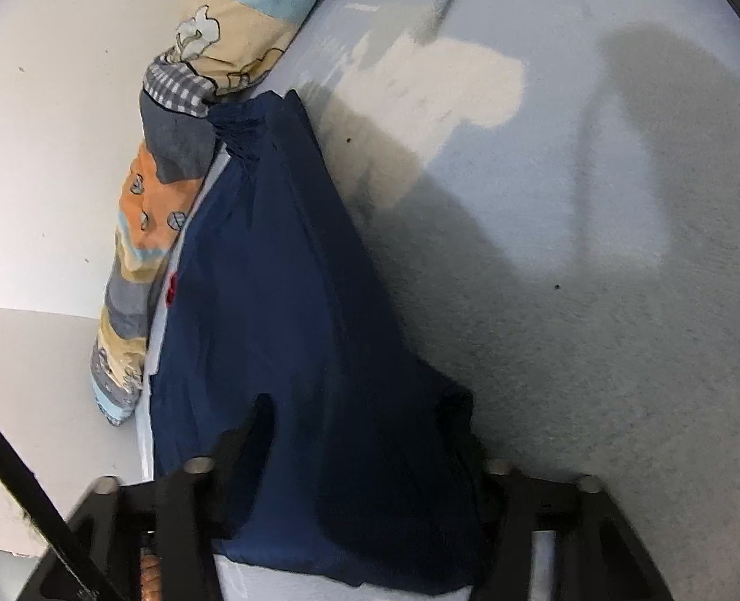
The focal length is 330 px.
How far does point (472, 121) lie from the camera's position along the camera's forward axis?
9.2 cm

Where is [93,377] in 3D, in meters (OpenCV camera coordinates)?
(-0.928, 0.253, 0.811)

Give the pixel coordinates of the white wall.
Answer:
(26,132)

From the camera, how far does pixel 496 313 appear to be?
8.5 cm

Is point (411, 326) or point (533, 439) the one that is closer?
point (533, 439)

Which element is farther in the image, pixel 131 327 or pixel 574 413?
pixel 131 327

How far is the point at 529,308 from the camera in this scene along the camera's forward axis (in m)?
0.078

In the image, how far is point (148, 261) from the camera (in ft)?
1.669

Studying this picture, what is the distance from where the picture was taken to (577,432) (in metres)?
0.063

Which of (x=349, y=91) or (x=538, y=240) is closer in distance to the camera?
(x=538, y=240)

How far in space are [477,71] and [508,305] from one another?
8.1 centimetres

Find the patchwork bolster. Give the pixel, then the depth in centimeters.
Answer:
[170,159], 36.6 centimeters

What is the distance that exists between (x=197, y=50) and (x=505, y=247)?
420mm

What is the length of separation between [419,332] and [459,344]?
1.5 centimetres

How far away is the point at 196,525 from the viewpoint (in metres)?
0.049

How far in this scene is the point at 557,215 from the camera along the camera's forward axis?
7.0 centimetres

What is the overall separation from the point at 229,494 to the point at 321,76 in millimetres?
233

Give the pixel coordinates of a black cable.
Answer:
(15, 461)

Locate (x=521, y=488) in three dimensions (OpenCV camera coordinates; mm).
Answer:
(35, 41, 60)

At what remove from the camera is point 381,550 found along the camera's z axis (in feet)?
0.220
